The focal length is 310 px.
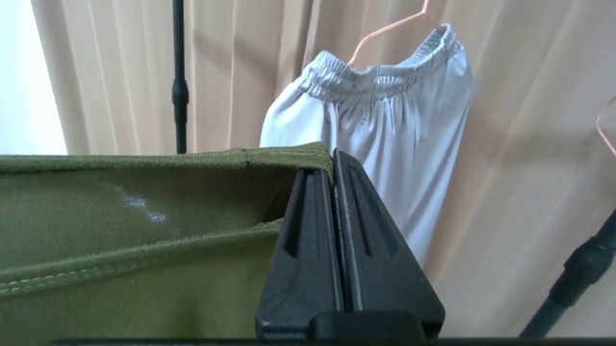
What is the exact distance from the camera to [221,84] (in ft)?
2.896

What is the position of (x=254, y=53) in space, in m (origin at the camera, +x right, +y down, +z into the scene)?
(-0.128, -0.292, 0.746)

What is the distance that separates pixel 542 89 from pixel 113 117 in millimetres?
1245

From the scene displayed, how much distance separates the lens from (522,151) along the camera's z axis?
628 millimetres

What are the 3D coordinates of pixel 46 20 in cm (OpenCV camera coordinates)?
(-84.1, -49.8, 98.9)

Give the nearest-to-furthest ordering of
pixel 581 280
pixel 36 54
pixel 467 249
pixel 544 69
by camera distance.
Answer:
pixel 581 280, pixel 544 69, pixel 467 249, pixel 36 54

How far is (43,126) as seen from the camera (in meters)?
1.292

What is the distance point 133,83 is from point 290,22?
1.892 ft

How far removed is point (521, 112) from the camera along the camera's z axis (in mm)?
601

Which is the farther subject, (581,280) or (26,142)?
(26,142)

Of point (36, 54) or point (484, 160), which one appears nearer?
point (484, 160)

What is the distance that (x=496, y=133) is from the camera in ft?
2.083

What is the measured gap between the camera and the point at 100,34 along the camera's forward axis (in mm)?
936

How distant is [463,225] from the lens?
74.6 centimetres

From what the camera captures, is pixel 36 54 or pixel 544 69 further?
pixel 36 54

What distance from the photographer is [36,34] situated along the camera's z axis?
40.71 inches

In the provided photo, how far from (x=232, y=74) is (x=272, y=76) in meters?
0.117

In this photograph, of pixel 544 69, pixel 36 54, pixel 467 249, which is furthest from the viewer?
pixel 36 54

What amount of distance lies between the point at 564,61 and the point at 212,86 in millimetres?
803

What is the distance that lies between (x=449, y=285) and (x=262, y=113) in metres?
0.679

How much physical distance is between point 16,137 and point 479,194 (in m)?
1.882

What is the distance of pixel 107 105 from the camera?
1079mm

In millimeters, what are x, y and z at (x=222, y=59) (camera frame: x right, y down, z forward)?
(-232, -316, 847)
